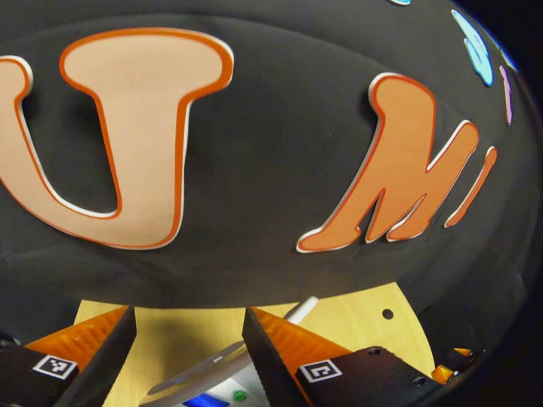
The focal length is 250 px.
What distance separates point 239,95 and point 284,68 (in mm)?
58

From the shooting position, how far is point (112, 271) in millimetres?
342

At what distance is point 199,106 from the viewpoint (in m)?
0.207

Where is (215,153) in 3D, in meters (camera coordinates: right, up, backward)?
(-0.057, 0.060, -0.247)

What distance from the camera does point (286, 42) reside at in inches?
7.49

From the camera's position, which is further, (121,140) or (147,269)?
(147,269)

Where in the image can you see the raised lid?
[189,380]

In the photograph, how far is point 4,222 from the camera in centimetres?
19.4

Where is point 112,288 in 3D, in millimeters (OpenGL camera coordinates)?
(-319, -213, -401)

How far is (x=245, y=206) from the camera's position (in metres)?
0.308

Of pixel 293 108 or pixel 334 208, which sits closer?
pixel 293 108

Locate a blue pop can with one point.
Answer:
(206, 405)

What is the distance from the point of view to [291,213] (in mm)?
340

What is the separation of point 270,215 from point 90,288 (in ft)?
1.398

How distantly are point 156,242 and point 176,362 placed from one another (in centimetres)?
43.9

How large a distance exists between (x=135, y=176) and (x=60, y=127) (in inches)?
4.24

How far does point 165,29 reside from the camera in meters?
0.137

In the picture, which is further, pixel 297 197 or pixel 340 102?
pixel 297 197

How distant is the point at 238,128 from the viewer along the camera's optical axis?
0.237 metres
